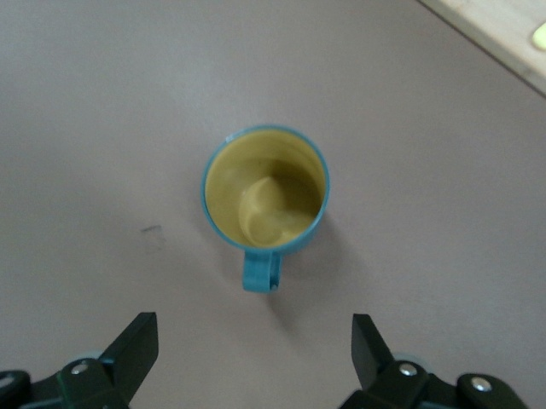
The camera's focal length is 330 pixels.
Relative to the camera, is the cup closer or farther than the handle? Farther
Does the handle sit within 1cm of the gripper's aim axis? Answer yes or no. No
With the cup as the fixed target, is the handle moved down or up in the image? Up
